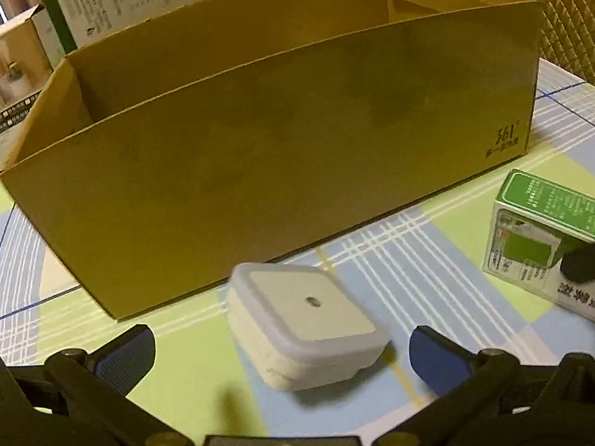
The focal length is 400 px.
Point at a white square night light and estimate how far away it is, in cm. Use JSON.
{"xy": [307, 331], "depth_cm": 15.9}
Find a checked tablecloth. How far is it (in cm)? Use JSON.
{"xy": [27, 267], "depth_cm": 30.9}
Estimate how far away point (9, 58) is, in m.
0.350
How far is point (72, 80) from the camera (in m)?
0.293
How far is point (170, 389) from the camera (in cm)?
20.4
